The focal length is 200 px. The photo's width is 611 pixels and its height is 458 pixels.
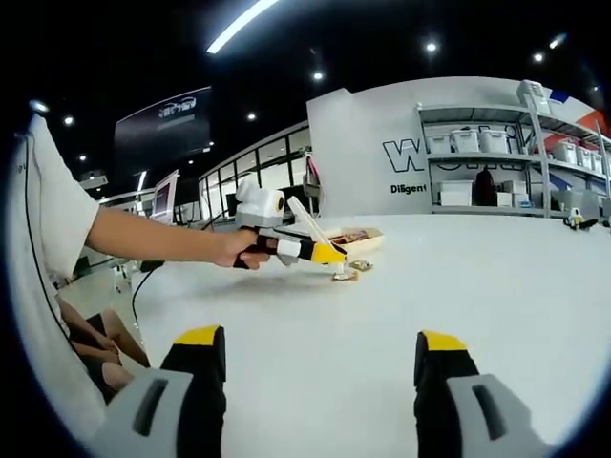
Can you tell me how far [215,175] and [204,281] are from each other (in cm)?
562.4

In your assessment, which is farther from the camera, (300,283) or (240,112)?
(240,112)

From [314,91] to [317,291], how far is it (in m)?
3.372

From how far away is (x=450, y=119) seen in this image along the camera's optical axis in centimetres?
168.9

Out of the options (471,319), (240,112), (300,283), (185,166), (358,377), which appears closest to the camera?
(358,377)

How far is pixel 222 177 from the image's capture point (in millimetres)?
4845

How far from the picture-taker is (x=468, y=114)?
144.2 cm

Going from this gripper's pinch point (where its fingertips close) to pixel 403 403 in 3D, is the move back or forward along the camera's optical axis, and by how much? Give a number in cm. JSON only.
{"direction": "back", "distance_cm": 3.5}

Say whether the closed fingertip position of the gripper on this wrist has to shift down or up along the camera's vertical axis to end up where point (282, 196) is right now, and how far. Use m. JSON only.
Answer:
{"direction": "up", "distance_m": 0.127}

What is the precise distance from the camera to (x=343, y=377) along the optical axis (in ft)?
0.423

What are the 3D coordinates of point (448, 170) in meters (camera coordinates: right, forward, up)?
(1.650, 2.022, 0.889)

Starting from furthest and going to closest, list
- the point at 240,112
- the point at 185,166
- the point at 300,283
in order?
1. the point at 185,166
2. the point at 240,112
3. the point at 300,283

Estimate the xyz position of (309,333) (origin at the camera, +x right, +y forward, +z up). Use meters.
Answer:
(-0.007, 0.193, -0.096)

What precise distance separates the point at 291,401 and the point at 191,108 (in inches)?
41.38

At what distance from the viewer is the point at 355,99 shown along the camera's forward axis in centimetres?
236.2

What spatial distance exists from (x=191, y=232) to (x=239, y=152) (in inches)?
193.02

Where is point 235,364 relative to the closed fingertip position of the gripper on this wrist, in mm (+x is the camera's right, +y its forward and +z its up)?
(-86, 21, -58)

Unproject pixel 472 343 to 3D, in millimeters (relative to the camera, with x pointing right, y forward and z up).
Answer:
(141, 124, -93)

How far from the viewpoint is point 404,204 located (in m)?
2.484

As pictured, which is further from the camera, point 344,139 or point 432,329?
point 344,139

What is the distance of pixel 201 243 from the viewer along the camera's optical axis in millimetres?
285

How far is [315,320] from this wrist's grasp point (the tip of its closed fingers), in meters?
0.096

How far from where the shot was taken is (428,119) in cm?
179.7

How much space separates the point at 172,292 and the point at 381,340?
1.248ft

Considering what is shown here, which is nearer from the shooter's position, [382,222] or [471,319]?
[471,319]

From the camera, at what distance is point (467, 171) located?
1.877 meters

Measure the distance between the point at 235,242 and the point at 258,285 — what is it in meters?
0.087
